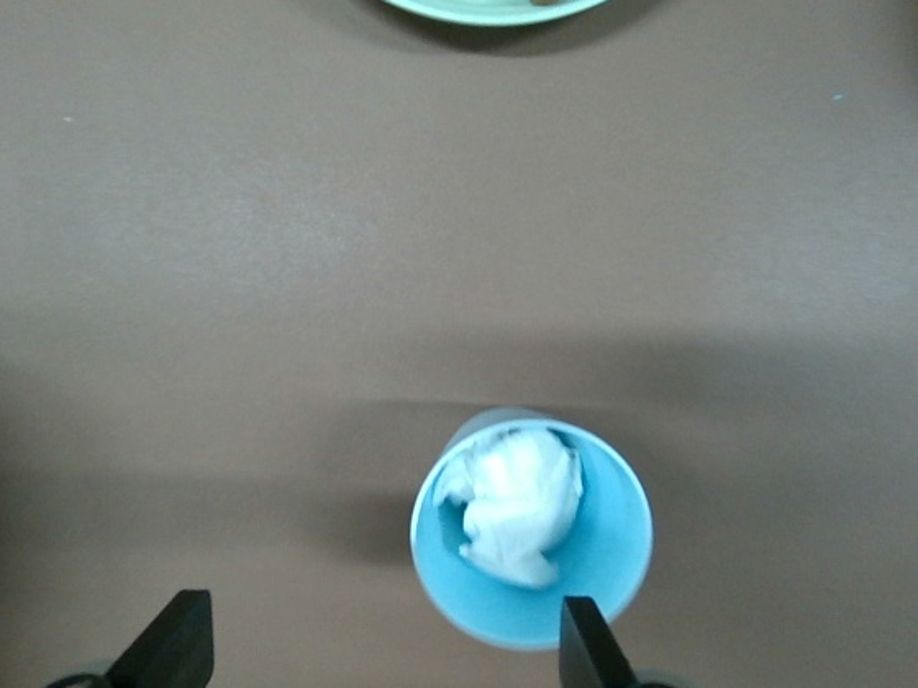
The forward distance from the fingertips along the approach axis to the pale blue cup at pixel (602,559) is 7cm.
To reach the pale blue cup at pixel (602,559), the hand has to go right.
